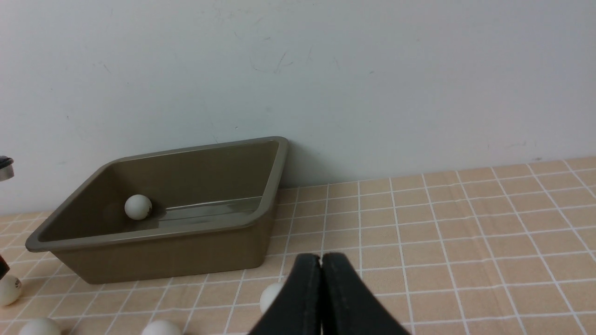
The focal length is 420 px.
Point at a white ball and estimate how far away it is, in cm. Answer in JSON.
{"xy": [137, 206], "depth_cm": 65.5}
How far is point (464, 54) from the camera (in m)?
0.55
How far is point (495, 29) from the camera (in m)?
0.53
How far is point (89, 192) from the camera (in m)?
0.61
